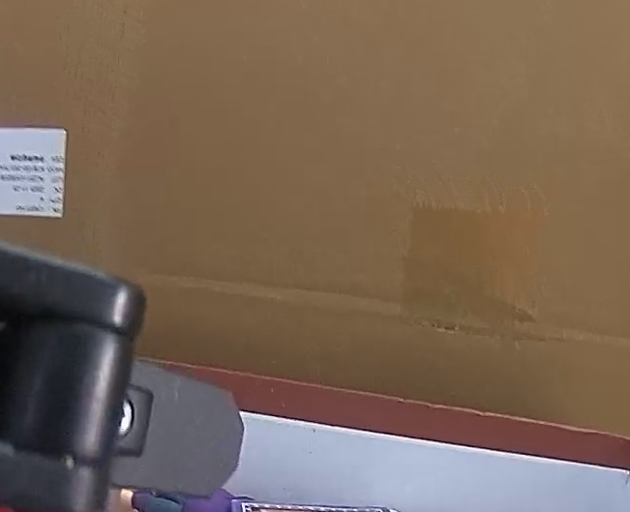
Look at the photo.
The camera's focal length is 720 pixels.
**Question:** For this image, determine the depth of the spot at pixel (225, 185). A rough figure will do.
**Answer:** 12 inches

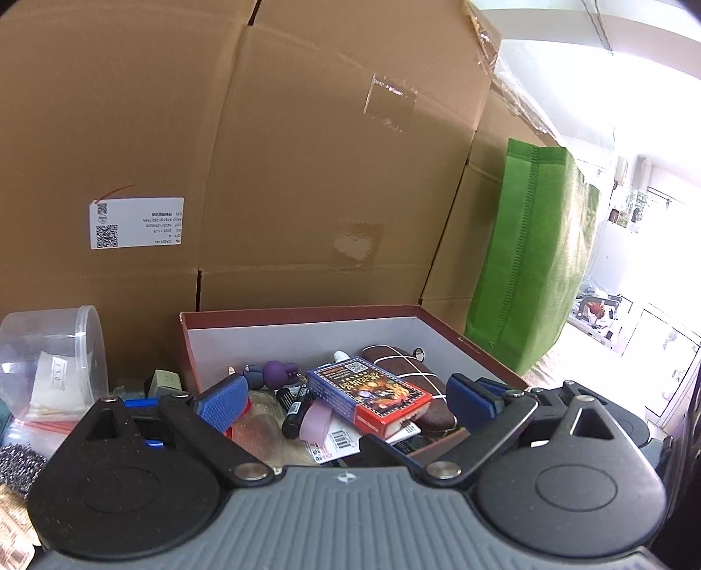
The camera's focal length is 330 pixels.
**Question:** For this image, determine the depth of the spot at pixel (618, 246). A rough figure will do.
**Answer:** 49 inches

